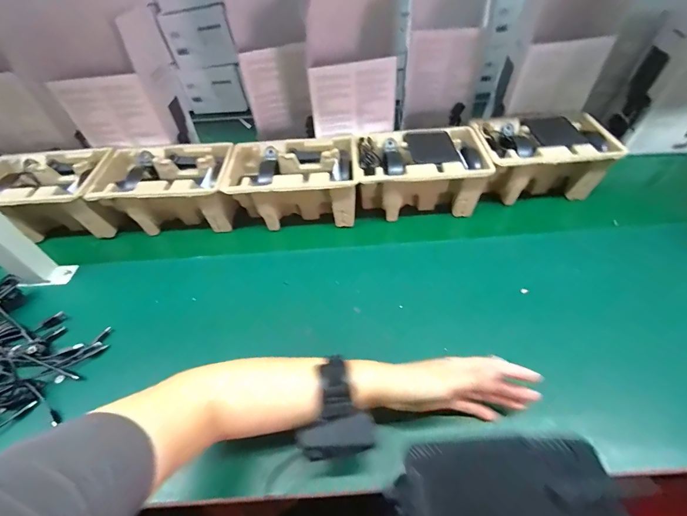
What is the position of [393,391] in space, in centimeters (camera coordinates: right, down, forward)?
(5.0, 13.3, 32.8)

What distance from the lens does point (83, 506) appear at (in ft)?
0.664

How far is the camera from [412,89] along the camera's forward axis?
28.07 inches

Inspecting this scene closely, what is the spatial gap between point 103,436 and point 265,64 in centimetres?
60.2

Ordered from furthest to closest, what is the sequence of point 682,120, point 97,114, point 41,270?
point 682,120 > point 97,114 > point 41,270

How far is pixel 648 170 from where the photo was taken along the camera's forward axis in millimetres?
728

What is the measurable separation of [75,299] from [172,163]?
0.911 feet

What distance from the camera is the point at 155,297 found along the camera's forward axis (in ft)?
1.674

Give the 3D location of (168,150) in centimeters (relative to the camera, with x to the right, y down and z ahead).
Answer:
(-32.7, -20.1, 61.2)

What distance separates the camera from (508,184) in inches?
23.56

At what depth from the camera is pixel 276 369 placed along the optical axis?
33.7 centimetres

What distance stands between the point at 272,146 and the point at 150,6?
0.485 meters

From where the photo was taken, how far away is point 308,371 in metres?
0.341

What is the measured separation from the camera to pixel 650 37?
2.131 feet

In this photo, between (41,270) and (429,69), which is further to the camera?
(429,69)

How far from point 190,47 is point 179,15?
61 millimetres

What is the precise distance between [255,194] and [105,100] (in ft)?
1.029

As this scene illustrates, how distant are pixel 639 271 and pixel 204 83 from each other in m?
0.997

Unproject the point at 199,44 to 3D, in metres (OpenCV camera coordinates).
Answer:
(-0.336, -0.496, 0.766)

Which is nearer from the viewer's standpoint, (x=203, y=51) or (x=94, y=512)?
(x=94, y=512)

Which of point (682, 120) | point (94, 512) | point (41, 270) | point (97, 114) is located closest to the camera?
point (94, 512)

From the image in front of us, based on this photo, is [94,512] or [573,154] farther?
[573,154]

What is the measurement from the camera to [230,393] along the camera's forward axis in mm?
306
